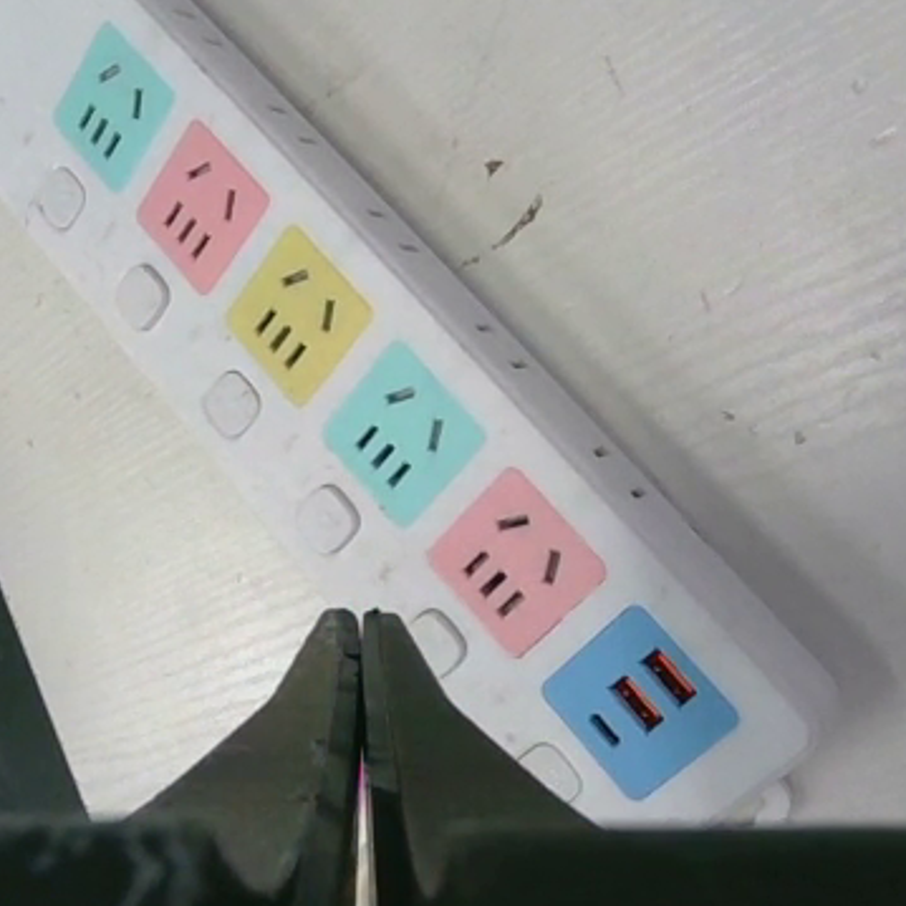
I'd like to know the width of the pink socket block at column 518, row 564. Approx. 0.03 m.
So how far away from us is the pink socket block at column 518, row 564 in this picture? Approx. 0.25 m.
